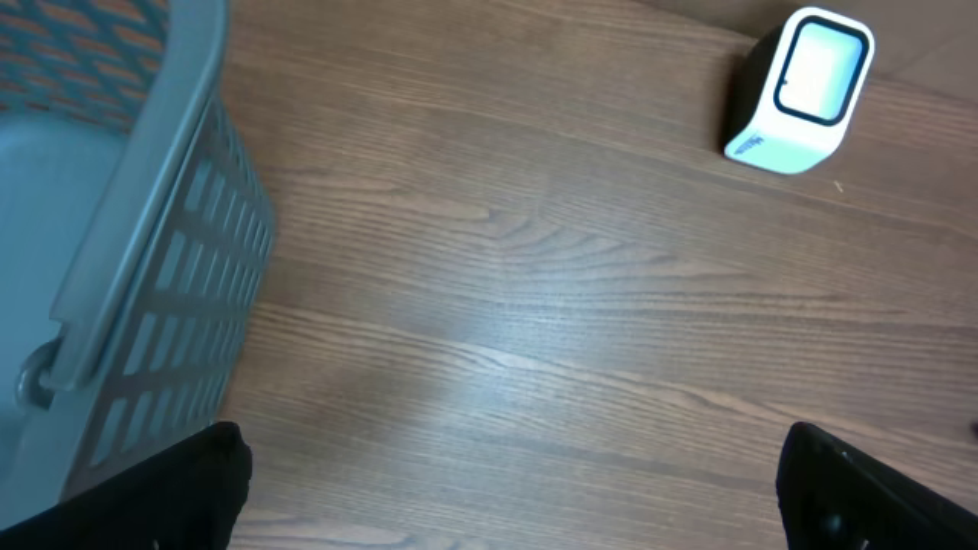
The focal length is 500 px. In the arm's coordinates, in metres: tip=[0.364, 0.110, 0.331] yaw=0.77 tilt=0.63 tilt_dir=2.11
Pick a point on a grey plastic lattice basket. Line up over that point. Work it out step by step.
Grey plastic lattice basket: pixel (138, 219)
Spot straight below the gripper: (424, 376)
Error right in the picture ≈ -0.103 m
Error up in the picture ≈ 0.061 m
Picture right, in the arm's axes = (cos(yaw), sin(yaw)) = (cos(0.77), sin(0.77)) = (0.718, 0.696)
Picture up, in the arm's axes = (-sin(yaw), cos(yaw)) = (-0.696, 0.718)
Move = error right × picture right + error up × picture up = -0.103 × (0.718, 0.696) + 0.061 × (-0.696, 0.718) = (-0.116, -0.028) m
New position = tip + move = (0.364, 0.110) + (-0.116, -0.028) = (0.248, 0.082) m
Distance to move = √((-0.116)² + (-0.028)²) = 0.119 m
Lined up before the move (within 0.02 m)? 0.119 ≥ 0.02, so no
